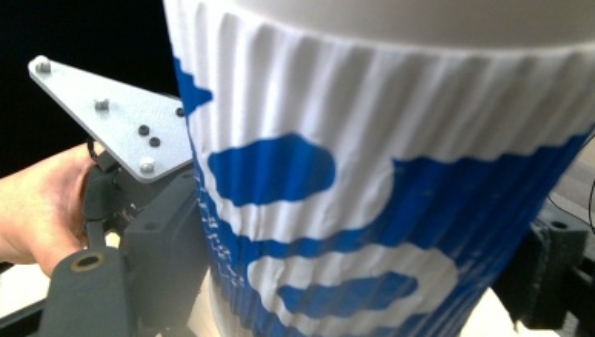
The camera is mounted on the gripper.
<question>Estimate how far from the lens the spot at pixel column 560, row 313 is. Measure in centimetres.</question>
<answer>7.2 centimetres</answer>
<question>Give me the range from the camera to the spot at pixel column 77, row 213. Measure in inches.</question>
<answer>7.3 inches</answer>
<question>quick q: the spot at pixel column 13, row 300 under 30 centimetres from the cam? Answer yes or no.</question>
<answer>no</answer>
